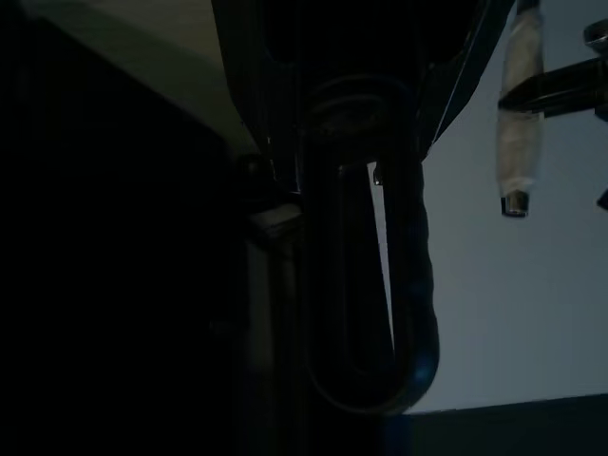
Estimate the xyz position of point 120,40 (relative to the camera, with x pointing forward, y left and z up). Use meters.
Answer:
(0.974, 0.479, 0.505)

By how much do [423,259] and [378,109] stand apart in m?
0.03

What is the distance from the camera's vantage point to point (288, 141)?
0.252 ft

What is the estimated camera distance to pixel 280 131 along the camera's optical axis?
7.4 cm

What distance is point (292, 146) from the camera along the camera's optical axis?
78 millimetres

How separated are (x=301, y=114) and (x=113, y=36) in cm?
112.8

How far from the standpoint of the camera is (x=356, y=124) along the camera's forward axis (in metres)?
0.07

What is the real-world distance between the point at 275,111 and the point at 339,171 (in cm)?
1.7

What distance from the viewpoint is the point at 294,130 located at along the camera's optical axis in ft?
0.24

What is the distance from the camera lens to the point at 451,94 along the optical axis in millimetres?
72

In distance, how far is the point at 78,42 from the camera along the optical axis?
0.95 m

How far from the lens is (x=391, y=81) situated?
0.06 meters

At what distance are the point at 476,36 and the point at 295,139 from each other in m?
0.04

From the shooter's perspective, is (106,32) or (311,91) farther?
(106,32)

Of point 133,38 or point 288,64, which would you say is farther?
point 133,38

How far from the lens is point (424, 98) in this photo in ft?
0.23

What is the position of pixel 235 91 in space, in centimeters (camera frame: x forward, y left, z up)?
(7.1, 1.3, 2.7)

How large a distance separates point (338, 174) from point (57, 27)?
3.819ft

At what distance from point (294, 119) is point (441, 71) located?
0.093 ft

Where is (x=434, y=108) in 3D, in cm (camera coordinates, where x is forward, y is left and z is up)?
(7.5, -2.8, 2.5)

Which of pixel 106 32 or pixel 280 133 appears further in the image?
pixel 106 32
